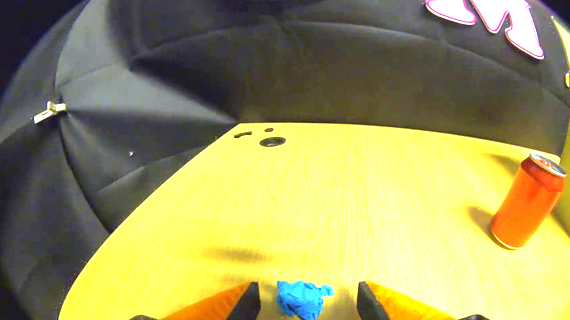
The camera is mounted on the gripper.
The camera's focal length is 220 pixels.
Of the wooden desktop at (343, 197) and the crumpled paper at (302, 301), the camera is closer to the crumpled paper.
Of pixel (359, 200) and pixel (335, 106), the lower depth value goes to pixel (359, 200).
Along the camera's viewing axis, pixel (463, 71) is 31 centimetres out.
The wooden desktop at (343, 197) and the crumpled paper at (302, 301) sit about 17 centimetres from each other.
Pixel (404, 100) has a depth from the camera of 41 centimetres.
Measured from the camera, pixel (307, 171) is 33 centimetres away.
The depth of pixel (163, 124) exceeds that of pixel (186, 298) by 37 centimetres.
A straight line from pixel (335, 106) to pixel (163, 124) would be 43 centimetres long.
